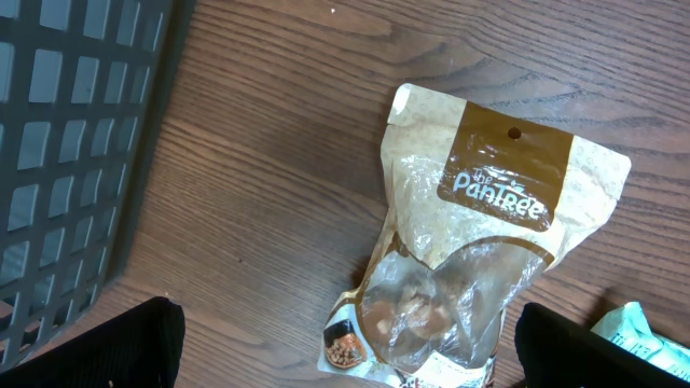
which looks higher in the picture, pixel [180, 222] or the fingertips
Pixel [180, 222]
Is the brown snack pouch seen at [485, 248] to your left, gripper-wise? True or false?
False
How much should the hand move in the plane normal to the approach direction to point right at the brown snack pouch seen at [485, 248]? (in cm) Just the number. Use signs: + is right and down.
[9.0, 5.8]
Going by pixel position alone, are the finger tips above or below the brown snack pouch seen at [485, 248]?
Below
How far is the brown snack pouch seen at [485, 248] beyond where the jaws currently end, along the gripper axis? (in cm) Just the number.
11.7
